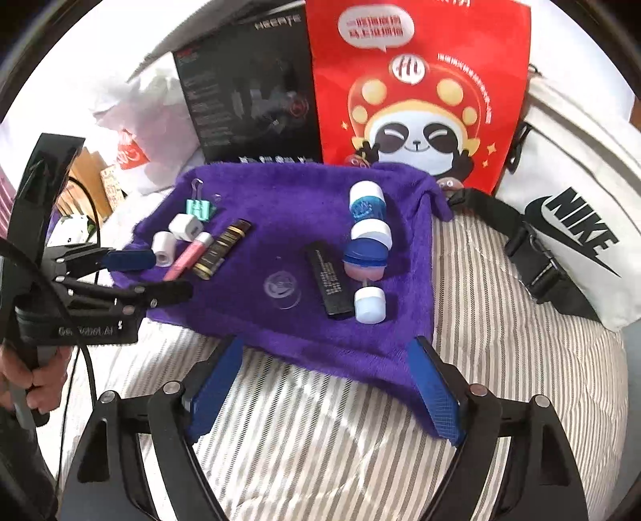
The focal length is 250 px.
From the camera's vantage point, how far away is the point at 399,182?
0.245 metres

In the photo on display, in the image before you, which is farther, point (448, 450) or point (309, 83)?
point (309, 83)

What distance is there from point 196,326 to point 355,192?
0.194m

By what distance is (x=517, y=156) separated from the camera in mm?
196

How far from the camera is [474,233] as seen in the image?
0.243 m

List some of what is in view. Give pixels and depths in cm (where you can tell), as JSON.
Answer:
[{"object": "white Nike bag", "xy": [577, 225]}, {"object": "blue-capped pink bottle", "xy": [366, 261], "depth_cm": 18.7}]

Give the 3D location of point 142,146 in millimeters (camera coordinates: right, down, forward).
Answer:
(-280, -193, 262)

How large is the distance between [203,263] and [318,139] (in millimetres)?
208

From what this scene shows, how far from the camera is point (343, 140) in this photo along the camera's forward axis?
0.858ft

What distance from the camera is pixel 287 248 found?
0.794 ft

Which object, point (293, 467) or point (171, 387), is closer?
point (171, 387)

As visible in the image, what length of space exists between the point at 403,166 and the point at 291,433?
0.892ft

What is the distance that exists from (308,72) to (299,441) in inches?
13.92

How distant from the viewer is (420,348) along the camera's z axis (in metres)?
0.093

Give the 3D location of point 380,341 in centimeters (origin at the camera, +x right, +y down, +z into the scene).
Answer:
(4.2, 5.2, 17.9)

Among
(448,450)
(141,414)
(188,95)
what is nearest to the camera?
(141,414)

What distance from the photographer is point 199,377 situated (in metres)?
0.073

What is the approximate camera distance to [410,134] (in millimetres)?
227
